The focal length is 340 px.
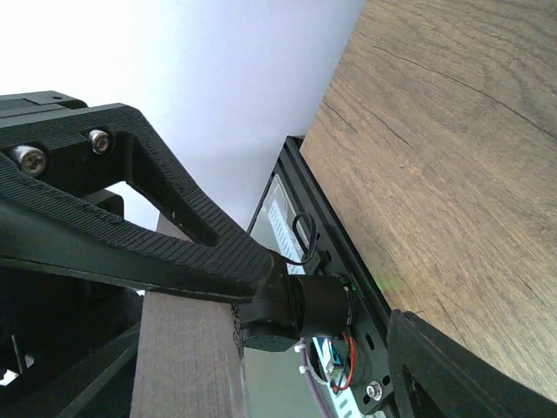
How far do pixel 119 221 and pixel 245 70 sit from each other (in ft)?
1.498

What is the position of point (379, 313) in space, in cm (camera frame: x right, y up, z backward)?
(9.7, -9.9, -32.0)

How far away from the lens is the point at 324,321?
1.058 ft

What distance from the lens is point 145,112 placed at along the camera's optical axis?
1.618 feet

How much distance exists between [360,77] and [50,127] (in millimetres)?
371

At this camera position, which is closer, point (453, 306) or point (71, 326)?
point (71, 326)

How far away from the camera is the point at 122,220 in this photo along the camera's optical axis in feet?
0.260

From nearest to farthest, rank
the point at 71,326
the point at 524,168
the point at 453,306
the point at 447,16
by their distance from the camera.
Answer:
the point at 71,326, the point at 524,168, the point at 453,306, the point at 447,16

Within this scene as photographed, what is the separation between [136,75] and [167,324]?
0.468 metres

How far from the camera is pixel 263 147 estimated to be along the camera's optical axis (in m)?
0.578

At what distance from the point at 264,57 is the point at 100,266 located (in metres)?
0.467

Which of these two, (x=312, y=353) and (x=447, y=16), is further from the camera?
(x=312, y=353)

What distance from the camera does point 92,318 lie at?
14.3 centimetres

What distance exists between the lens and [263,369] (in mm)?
538

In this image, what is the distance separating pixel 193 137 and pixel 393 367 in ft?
1.634

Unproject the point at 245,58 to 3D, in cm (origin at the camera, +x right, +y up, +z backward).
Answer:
(-4.4, 21.2, -47.7)

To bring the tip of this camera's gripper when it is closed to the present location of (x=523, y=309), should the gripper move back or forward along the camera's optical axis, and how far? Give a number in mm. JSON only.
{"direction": "forward", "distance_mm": 114}

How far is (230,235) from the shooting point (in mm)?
91

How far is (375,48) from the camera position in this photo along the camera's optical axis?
14.86 inches

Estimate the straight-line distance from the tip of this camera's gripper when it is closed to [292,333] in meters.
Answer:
0.214

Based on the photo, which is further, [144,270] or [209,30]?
[209,30]

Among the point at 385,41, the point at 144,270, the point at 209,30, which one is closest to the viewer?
the point at 144,270

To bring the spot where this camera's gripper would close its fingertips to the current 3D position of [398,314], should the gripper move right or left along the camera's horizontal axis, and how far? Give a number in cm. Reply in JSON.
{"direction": "right", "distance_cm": 3.0}

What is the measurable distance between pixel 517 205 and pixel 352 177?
0.185 m

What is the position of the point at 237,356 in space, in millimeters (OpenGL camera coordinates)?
(-8, -31, -70)

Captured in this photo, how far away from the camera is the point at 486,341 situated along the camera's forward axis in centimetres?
22.7

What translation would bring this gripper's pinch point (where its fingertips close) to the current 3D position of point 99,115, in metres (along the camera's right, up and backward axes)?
(-0.056, 0.063, -0.008)
